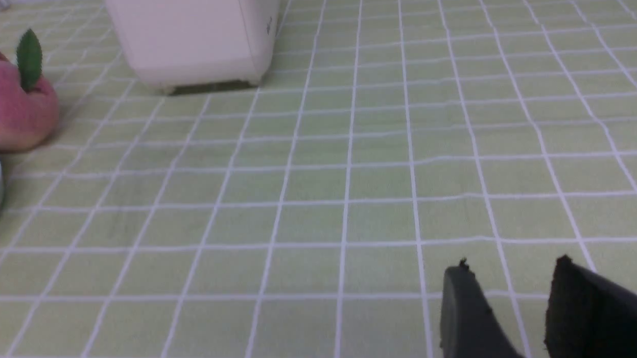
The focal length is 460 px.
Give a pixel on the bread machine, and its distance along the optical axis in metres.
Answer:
(192, 41), 0.420 metres

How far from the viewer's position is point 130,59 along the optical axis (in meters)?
0.43

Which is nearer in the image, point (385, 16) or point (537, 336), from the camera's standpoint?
point (537, 336)

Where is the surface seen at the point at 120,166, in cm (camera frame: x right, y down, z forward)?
(-16.9, -1.1, 40.2)

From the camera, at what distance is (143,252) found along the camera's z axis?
321 mm

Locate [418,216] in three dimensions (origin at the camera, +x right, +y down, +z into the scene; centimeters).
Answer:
(6.7, 2.5, 30.8)

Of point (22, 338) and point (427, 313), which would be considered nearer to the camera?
point (427, 313)

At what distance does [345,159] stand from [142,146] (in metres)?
0.19

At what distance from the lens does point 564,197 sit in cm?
30.1

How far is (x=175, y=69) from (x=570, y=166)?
0.34 meters

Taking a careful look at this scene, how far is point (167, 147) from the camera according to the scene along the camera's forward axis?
1.354ft

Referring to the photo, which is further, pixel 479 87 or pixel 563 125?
pixel 479 87

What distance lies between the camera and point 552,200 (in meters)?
0.30

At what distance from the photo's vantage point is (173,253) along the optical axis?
1.039 ft

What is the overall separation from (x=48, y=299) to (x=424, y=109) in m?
0.32

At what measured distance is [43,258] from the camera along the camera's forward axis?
330 mm

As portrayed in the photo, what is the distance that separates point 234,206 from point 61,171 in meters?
0.17

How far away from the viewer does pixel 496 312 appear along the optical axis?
0.811 feet
